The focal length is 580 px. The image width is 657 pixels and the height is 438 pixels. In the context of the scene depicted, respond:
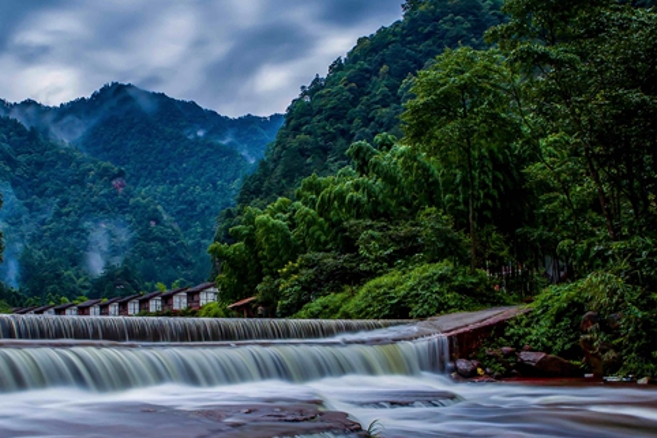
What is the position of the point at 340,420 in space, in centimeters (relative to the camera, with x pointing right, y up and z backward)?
(9, -178, -506)

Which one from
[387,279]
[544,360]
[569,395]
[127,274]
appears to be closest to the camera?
[569,395]

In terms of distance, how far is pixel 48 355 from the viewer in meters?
6.63

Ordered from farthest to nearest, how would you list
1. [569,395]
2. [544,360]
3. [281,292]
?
[281,292], [544,360], [569,395]

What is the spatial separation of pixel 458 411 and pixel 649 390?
10.3 ft

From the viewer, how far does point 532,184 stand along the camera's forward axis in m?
18.2

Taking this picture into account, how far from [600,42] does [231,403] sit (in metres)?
11.2

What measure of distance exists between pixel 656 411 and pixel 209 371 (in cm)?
546

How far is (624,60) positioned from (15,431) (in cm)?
1140

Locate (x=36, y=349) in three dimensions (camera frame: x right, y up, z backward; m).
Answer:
(-3.59, -1.60, -6.70)

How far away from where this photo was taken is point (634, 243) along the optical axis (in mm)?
10757

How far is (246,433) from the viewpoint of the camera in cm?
433

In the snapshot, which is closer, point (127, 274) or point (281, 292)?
point (281, 292)

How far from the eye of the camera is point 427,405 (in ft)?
24.3

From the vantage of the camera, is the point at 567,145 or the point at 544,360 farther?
the point at 567,145

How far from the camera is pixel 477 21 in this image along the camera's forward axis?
244ft

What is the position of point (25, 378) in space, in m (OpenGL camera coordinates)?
(-3.47, -1.82, -6.22)

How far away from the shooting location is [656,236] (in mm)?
11055

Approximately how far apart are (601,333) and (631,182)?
3.05 metres

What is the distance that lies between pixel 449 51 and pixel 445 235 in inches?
218

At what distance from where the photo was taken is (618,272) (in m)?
11.1

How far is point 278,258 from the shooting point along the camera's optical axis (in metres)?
27.6

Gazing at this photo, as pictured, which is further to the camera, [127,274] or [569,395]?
[127,274]
